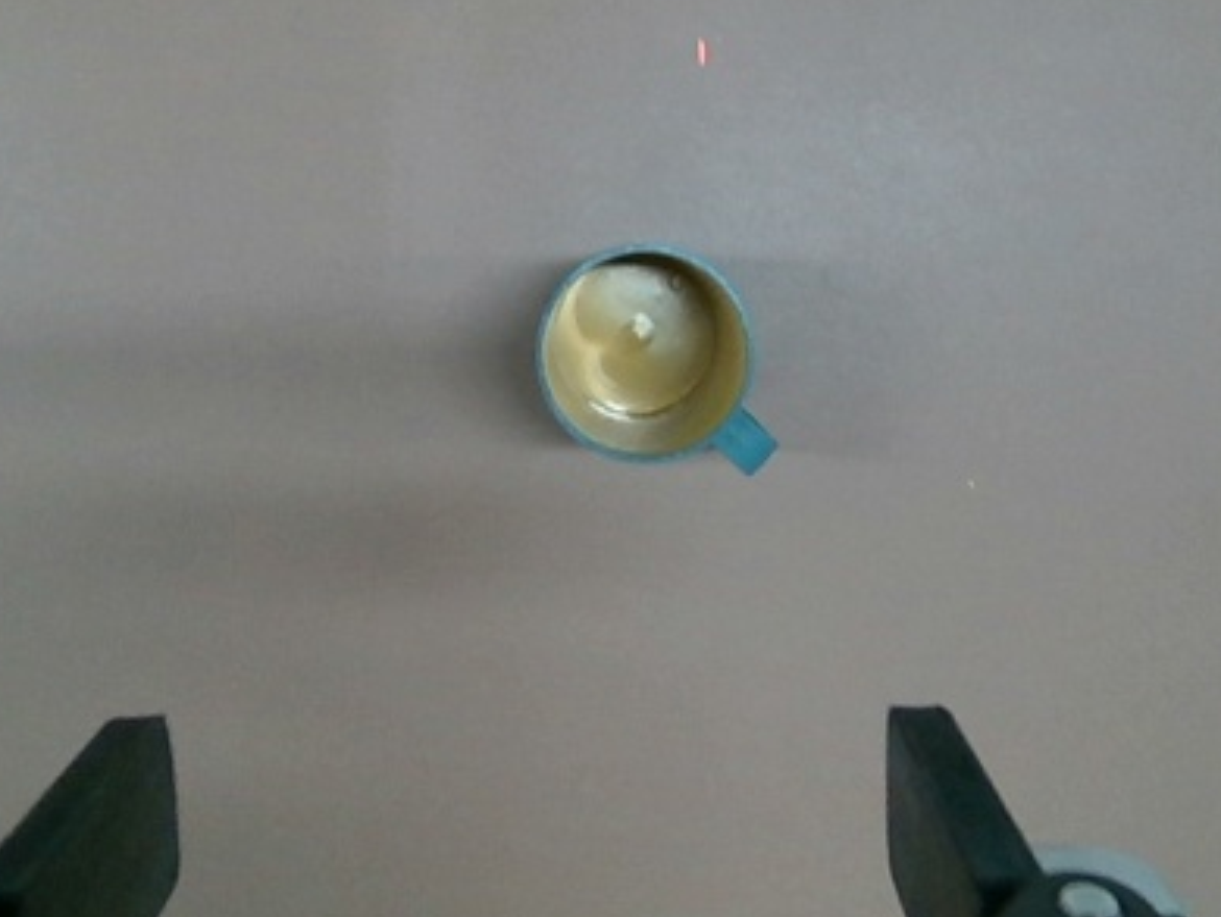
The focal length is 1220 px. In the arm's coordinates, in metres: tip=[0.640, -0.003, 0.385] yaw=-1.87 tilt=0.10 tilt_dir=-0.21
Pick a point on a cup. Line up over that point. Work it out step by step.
Cup: pixel (643, 342)
Going straight down, the gripper lands at: (588, 417)
Gap right in the picture ≈ 0.026 m
Gap up in the picture ≈ 0.032 m
Picture right, in the arm's axes = (cos(yaw), sin(yaw)) = (cos(-1.87), sin(-1.87)) = (-0.295, -0.956)
Picture up, in the arm's axes = (-sin(yaw), cos(yaw)) = (0.956, -0.295)
Move = gap right × picture right + gap up × picture up = 0.026 × (-0.295, -0.956) + 0.032 × (0.956, -0.295) = (0.023, -0.034) m
Goal = tip + move = (0.640, -0.003) + (0.023, -0.034) = (0.663, -0.037) m
Length of the move = √(0.023² + (-0.034)²) = 0.041 m
Already lined up (within 0.02 m)? 0.041 ≥ 0.02, so no
